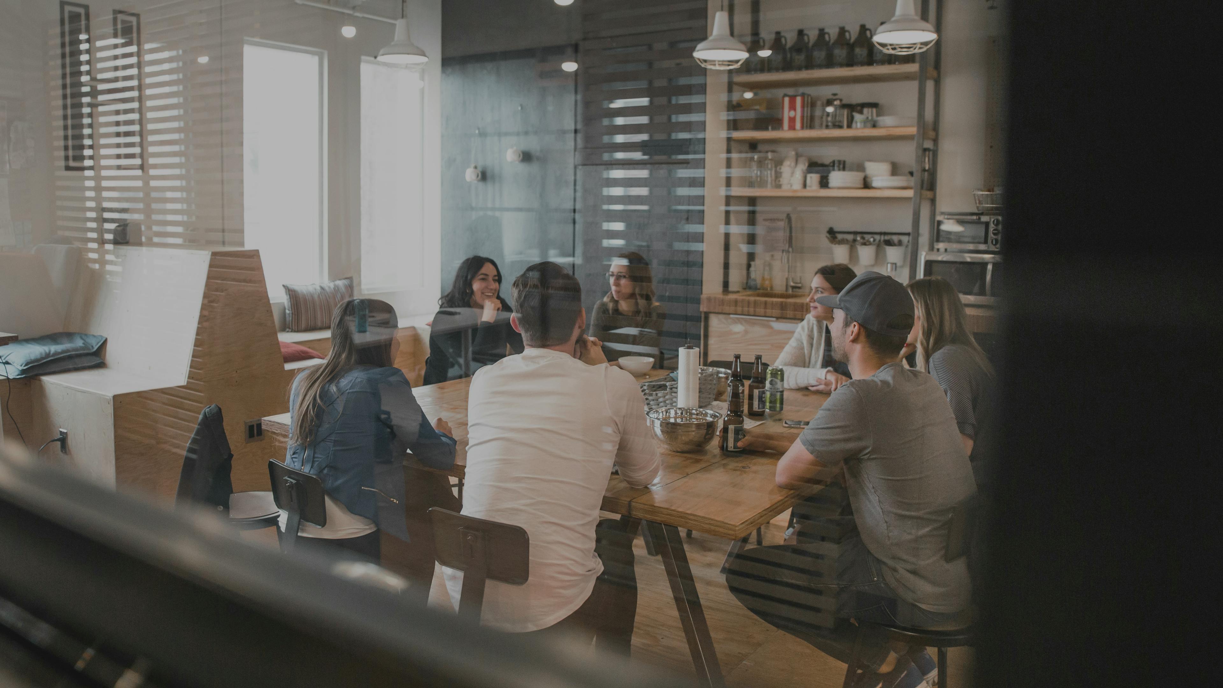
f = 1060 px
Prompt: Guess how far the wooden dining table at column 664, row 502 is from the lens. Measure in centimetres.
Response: 294.2 centimetres

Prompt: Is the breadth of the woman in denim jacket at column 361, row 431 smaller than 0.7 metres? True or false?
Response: True

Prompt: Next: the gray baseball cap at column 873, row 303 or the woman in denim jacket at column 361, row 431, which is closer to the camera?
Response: The gray baseball cap

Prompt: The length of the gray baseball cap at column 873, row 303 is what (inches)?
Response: 8.7 inches

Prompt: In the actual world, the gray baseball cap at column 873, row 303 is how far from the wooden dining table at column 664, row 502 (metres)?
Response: 0.906 metres

